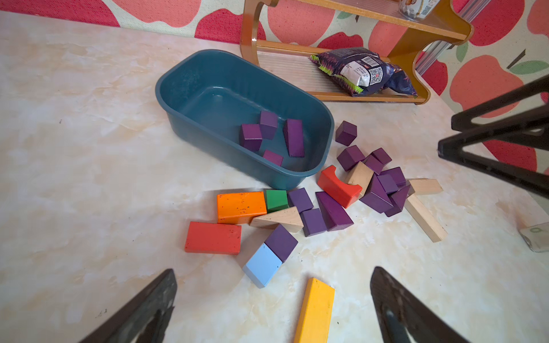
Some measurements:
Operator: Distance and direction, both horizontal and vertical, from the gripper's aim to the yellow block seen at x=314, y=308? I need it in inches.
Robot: right 1.9 inches, down 5.3 inches
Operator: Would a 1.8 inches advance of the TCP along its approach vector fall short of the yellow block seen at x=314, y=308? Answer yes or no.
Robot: yes
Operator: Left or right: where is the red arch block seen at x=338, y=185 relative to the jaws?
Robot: right
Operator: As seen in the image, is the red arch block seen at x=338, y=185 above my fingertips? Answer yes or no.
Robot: yes
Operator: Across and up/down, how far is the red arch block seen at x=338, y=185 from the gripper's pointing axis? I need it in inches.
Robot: right 3.9 inches, down 2.4 inches
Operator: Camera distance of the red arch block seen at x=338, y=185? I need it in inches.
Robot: 11.0 inches
